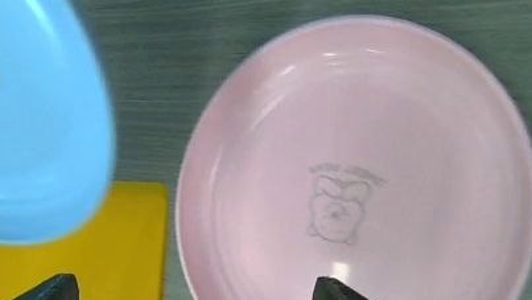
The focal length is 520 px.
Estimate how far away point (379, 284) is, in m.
0.28
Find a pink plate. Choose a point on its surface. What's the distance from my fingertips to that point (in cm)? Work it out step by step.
Where the fingertips would meet: pixel (192, 284), depth ≈ 14.9 cm
Pink plate: pixel (359, 202), depth ≈ 28.6 cm
Forward = object depth − fingertip depth = 28.6 − 14.9 = 13.7 cm
Right of the fingertips ≈ 9.0 cm
Down from the fingertips ≈ -2.8 cm
Total distance = √(forward² + right² + down²) = √(13.7² + 9.0² + (-2.8)²) = 16.6 cm
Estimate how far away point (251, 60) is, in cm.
29.8
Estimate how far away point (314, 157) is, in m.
0.30
